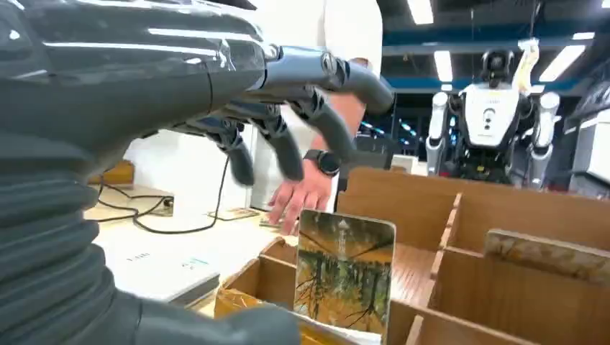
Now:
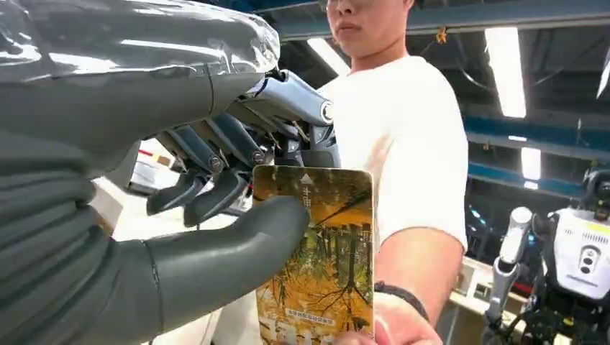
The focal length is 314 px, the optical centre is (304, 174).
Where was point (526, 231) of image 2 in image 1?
[445, 112]
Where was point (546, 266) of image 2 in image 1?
[462, 132]
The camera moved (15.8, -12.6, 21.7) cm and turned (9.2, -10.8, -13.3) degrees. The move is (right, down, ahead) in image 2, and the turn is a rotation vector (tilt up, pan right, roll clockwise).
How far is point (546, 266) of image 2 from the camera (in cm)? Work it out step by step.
In image 1: (462, 132)
Lens distortion: small
With the camera's turn undone = (462, 132) rotated by (-9.2, 10.8, 13.3) degrees = (545, 230)
Disparity in y = 230 - 266 = -36 px
Pixels from centre = 230 - 174 = 56 px
Depth = (focal length · move down - pixels from centre · move ahead) / disparity = (314 · (-12.6) - 56 · 21.7) / (-36) = (-3956.4 - 1215.2) / (-36) = -5171.6 / (-36) = 143.7 cm
